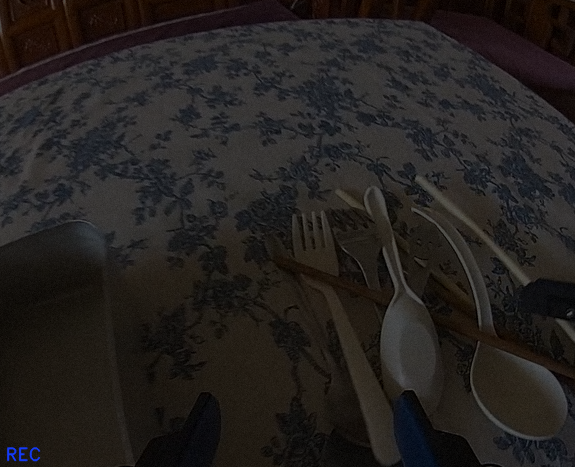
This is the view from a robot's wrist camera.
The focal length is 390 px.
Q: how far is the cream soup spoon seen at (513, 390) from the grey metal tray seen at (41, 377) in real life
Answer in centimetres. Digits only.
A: 25.4
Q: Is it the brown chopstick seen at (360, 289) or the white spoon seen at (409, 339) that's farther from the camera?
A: brown chopstick
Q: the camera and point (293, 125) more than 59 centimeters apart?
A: No.
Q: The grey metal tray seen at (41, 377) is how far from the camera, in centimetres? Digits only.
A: 17.8
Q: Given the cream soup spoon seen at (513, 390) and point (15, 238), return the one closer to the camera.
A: cream soup spoon seen at (513, 390)
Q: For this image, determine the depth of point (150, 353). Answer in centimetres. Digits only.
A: 19.3
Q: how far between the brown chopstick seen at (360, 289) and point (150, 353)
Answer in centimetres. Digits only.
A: 12.0
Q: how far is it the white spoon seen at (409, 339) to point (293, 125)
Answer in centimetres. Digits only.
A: 22.9
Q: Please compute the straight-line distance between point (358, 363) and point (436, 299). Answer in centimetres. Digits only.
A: 7.2
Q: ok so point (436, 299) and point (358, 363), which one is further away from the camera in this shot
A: point (436, 299)
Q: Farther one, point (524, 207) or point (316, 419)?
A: point (524, 207)
